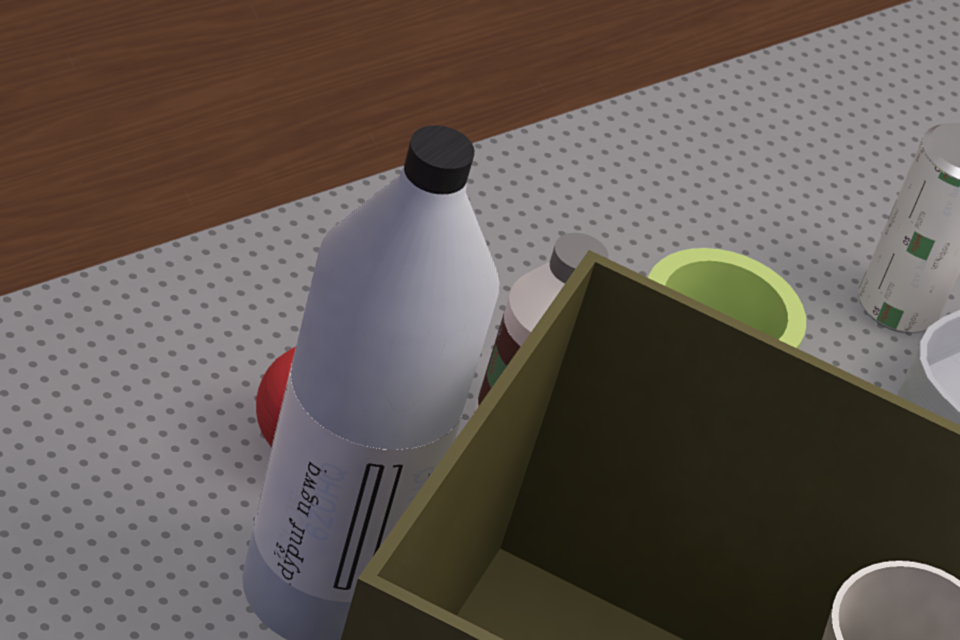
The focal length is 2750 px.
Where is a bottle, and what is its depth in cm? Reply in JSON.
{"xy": [371, 386], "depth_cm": 129.9}
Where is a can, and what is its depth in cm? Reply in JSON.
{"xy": [919, 240], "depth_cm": 165.9}
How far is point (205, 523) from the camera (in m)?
1.48
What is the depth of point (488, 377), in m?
1.55
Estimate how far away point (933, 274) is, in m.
1.67
